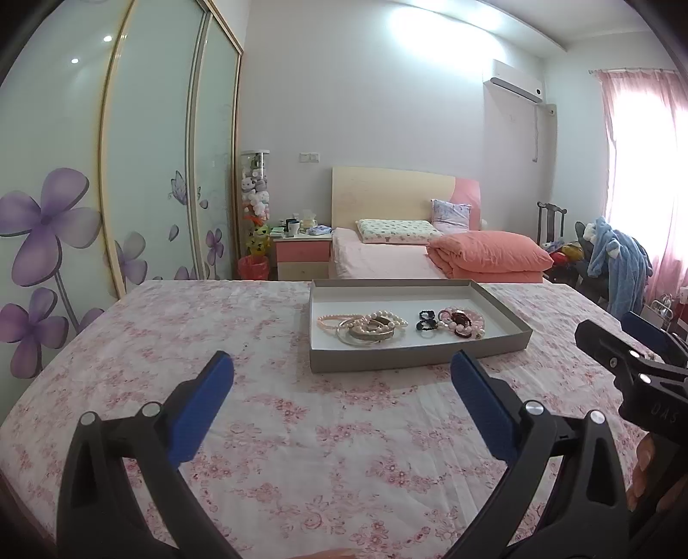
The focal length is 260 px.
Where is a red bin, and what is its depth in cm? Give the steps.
Location: (254, 266)
Edge pixels: (238, 267), (269, 267)
Size in the image = 269 - 238 = 31 px
Real size ≈ 25.2 cm
Depth = focal length * real size / size in the image = 260 * 25.2 / 31 = 211.4 cm
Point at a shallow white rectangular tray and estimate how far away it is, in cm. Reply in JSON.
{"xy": [404, 297], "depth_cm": 48.8}
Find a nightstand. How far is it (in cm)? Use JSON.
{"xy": [302, 255], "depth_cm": 211.9}
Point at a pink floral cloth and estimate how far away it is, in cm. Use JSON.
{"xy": [378, 462], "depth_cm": 18.8}
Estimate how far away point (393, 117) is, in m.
2.072
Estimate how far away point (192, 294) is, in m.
0.476
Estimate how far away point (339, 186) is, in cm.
221.1
